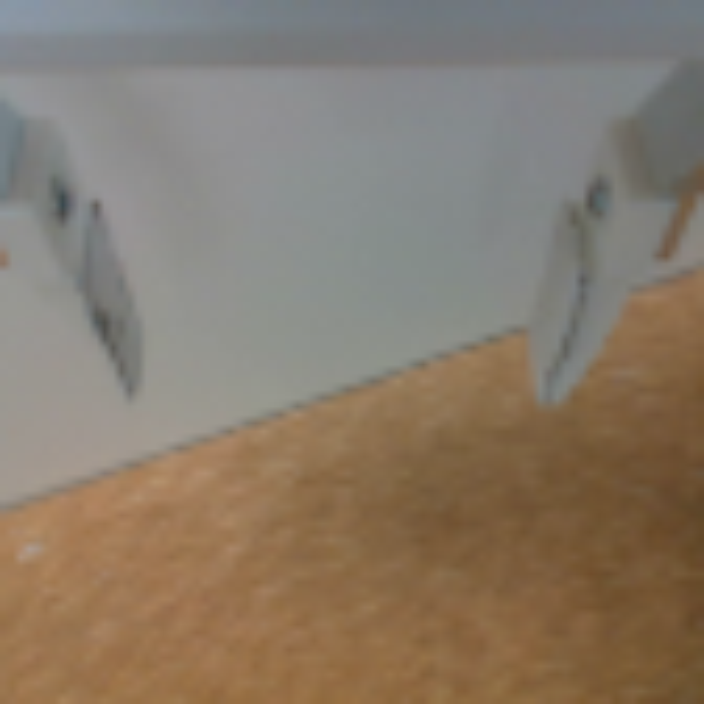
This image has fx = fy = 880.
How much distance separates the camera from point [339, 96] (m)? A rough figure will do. 0.26 m
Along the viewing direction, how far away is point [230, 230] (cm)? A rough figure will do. 29 cm
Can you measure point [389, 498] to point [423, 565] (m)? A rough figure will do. 0.03 m
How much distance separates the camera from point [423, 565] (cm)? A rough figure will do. 31 cm
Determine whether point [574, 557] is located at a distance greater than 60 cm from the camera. no
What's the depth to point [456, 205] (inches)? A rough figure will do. 12 in
